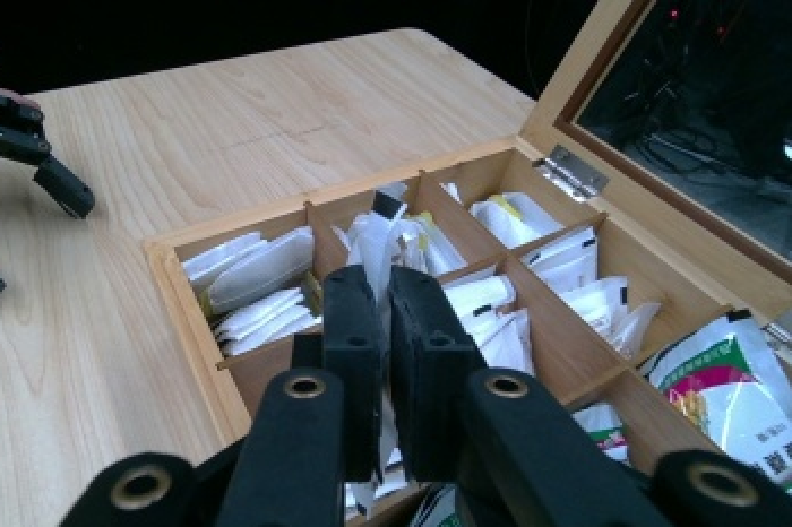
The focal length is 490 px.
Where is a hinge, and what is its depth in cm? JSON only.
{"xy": [569, 173], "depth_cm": 27.7}
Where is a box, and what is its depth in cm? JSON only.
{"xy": [698, 268], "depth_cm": 23.2}
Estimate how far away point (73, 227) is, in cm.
32.8
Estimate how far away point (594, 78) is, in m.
0.271
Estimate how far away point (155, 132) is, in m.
0.411
